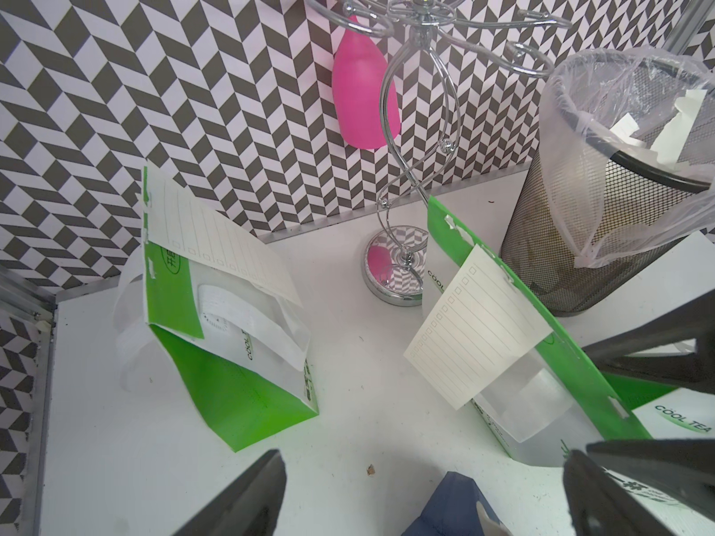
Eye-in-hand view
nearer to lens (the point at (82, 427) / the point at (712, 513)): The point at (712, 513).
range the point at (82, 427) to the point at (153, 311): 37.5 cm.
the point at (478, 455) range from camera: 35.0 cm.
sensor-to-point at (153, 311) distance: 18.1 cm.
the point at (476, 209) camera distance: 58.2 cm.
